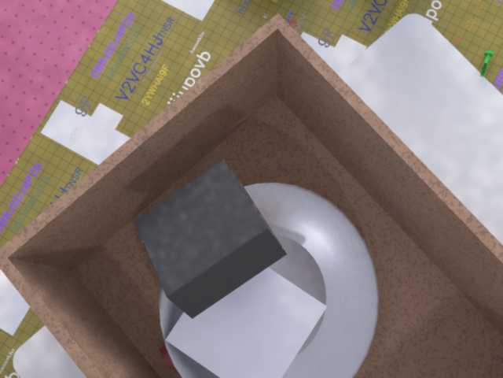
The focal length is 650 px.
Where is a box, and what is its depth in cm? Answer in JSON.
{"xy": [207, 240], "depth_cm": 49.4}
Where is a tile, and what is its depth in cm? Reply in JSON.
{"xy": [250, 328], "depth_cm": 54.8}
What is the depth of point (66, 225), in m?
0.540
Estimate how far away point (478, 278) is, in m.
0.567
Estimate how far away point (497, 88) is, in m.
0.689
